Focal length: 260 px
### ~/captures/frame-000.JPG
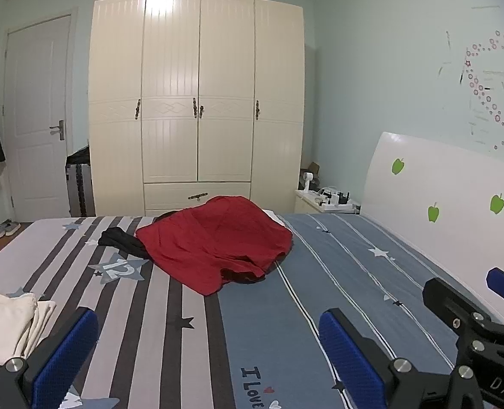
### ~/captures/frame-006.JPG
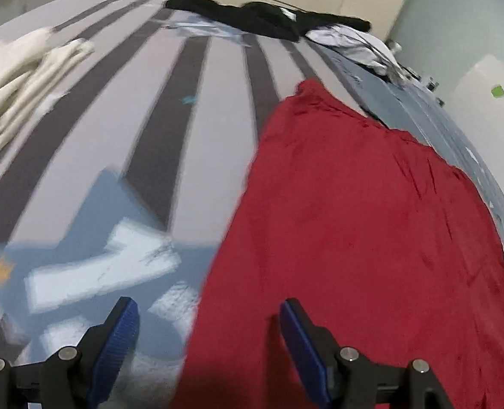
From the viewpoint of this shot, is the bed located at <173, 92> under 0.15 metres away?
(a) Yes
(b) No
(b) No
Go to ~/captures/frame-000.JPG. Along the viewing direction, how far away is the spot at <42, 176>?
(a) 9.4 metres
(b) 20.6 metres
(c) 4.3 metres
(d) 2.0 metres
(d) 2.0 metres
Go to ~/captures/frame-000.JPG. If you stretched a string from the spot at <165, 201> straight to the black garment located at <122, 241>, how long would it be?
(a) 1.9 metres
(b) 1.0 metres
(b) 1.0 metres
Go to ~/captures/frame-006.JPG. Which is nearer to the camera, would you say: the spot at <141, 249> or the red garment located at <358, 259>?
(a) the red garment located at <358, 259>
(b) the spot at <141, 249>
(b) the spot at <141, 249>
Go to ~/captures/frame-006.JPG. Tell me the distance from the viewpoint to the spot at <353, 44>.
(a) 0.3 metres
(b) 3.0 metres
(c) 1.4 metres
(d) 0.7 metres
(d) 0.7 metres
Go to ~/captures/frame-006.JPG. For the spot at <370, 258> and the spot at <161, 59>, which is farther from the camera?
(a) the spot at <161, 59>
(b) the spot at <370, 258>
(a) the spot at <161, 59>
